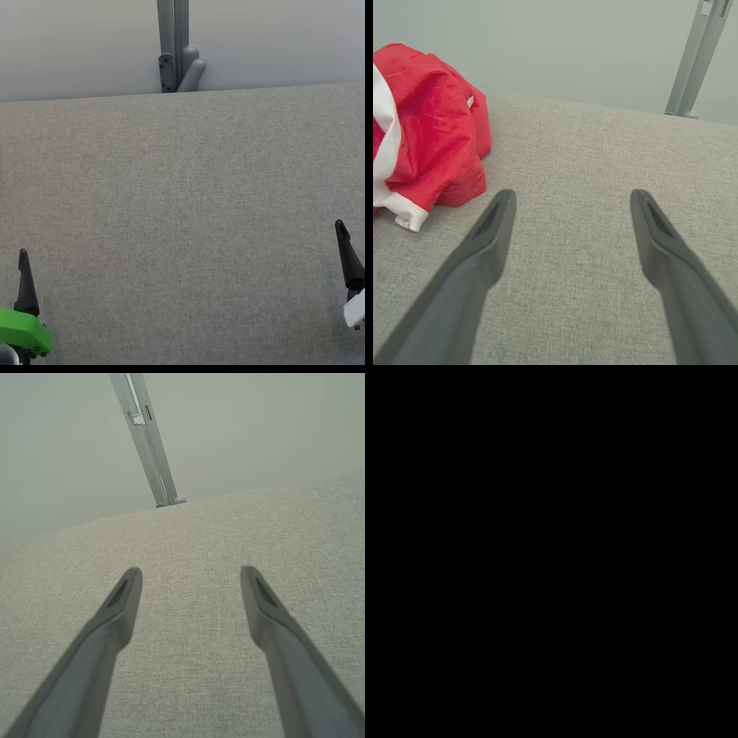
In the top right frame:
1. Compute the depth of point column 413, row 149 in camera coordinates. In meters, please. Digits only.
0.232
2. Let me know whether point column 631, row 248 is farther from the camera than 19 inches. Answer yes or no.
No.
